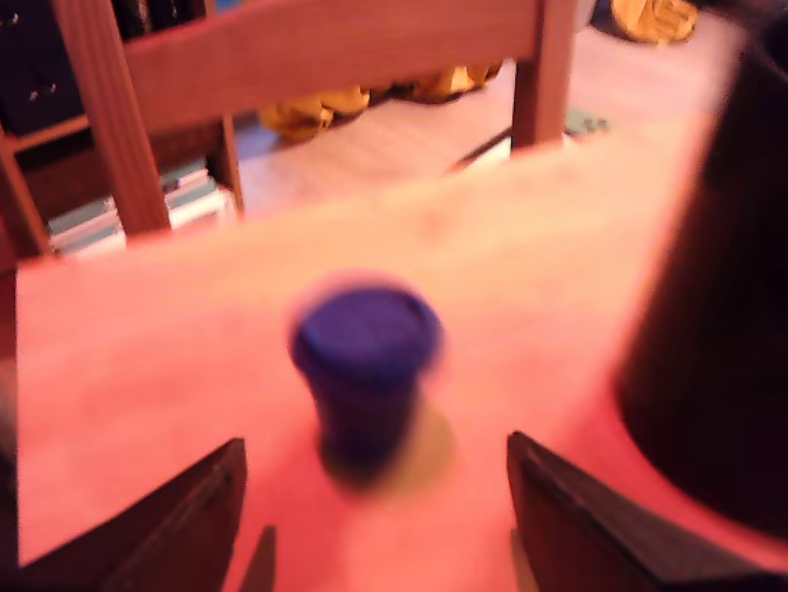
**Question:** If a text caption were centered exactly between the dark blue coffee capsule seen at (364, 369) and the cup, on which side of the caption would the cup be: left or right?
**Answer:** Right

**Question:** Dragging the mouse pointer from the dark blue coffee capsule seen at (364, 369) to the cup in this image, which way would it move, left or right?
**Answer:** Right

